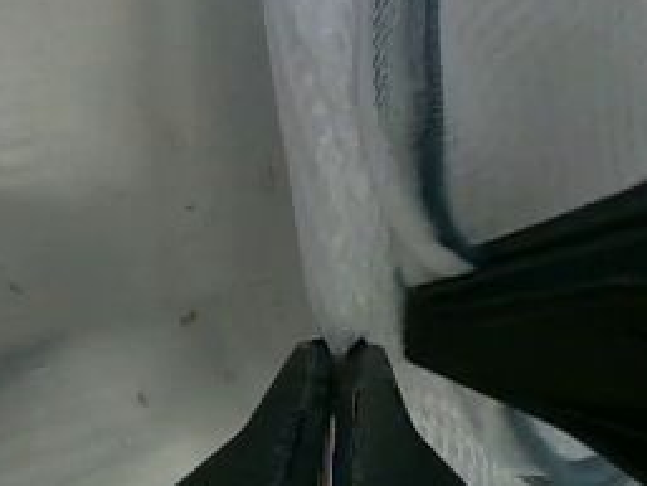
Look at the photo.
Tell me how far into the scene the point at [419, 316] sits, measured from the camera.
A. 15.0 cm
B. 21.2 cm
A
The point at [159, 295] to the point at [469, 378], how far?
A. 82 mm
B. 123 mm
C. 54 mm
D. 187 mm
C
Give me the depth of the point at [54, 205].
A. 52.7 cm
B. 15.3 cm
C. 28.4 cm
B
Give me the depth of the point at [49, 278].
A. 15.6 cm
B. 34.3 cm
A
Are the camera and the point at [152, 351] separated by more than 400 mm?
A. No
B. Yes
A
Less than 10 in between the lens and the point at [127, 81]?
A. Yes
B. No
A
